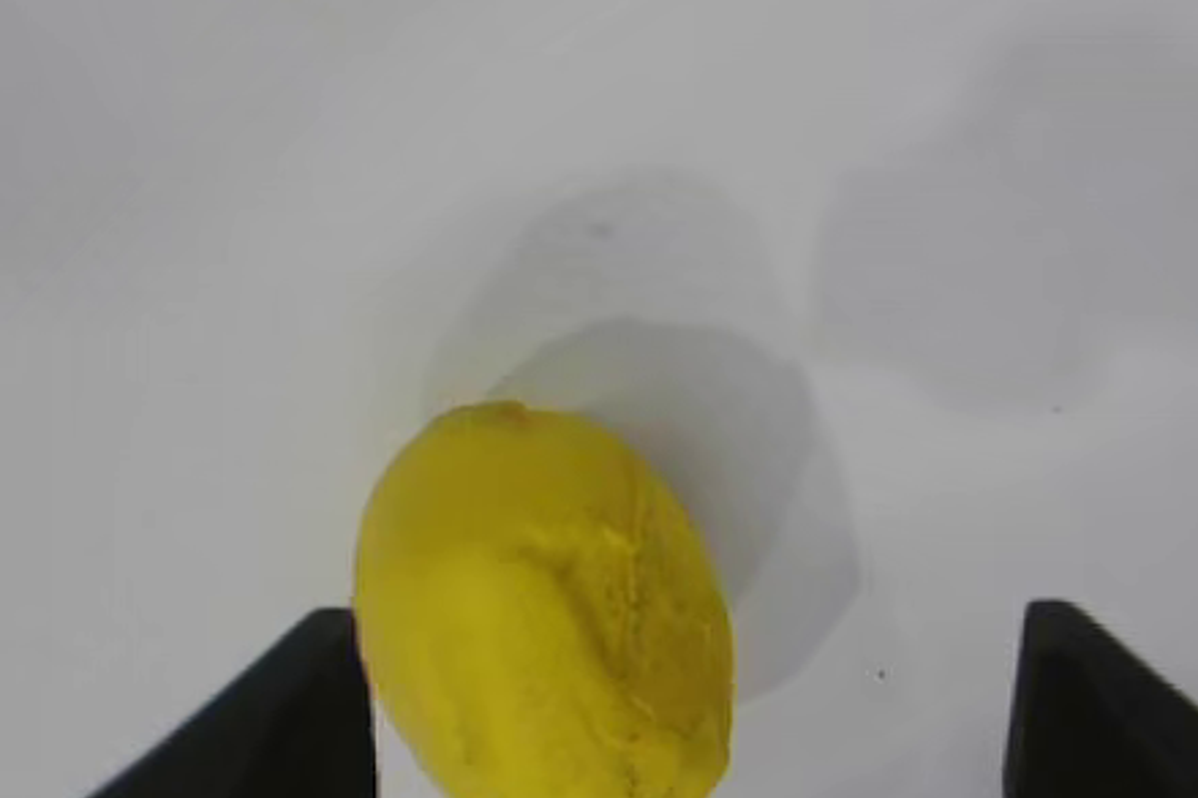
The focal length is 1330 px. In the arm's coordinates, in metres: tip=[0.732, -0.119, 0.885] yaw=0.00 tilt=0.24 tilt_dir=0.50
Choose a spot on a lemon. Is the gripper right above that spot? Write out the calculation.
Lemon: at (540, 603)
Spot straight below the gripper: (563, 425)
Error right in the image ≈ -0.006 m
Error up in the image ≈ -0.018 m
Image right, in the arm's axes = (cos(yaw), sin(yaw)) = (cos(0.00), sin(0.00)) = (1.000, 0.000)
Image up, in the arm's axes = (-sin(yaw), cos(yaw)) = (0.000, 1.000)
Move = error right × image right + error up × image up = -0.006 × (1.000, 0.000) + (-0.018) × (0.000, 1.000) = (-0.006, -0.018) m
Goal = tip + move = (0.732, -0.119) + (-0.006, -0.018) = (0.726, -0.137) m
Distance to move = √((-0.006)² + (-0.018)²) = 0.019 m
Lined up (within 0.02 m)? 0.019 < 0.02, so yes
